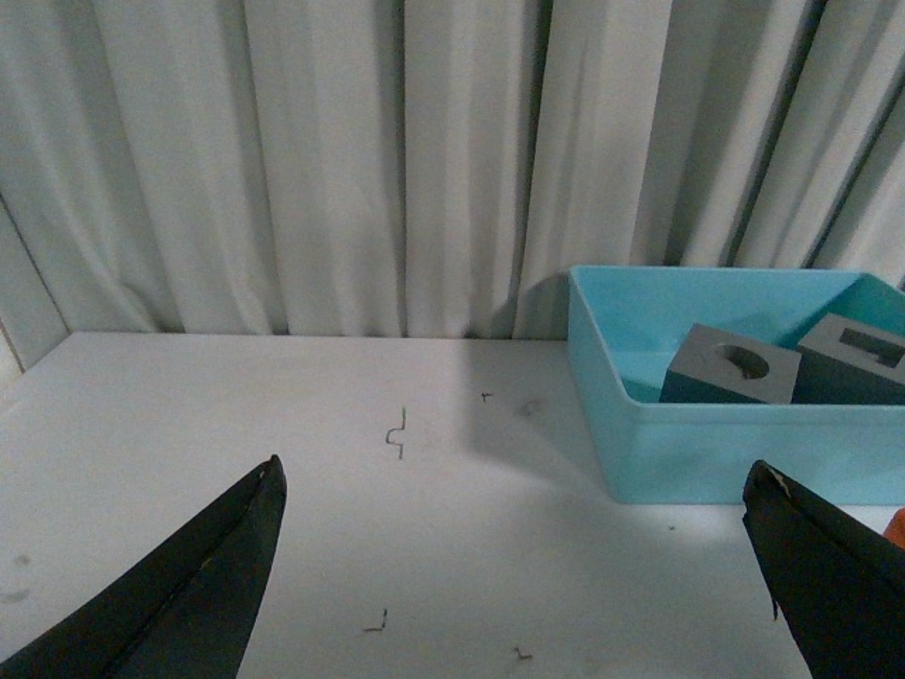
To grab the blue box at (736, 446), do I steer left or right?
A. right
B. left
A.
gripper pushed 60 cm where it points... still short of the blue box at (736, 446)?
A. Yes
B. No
B.
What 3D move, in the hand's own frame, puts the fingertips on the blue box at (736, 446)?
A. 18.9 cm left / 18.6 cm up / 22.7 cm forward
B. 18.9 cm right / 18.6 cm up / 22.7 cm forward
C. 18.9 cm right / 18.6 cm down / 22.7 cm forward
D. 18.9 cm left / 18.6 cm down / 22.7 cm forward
C.
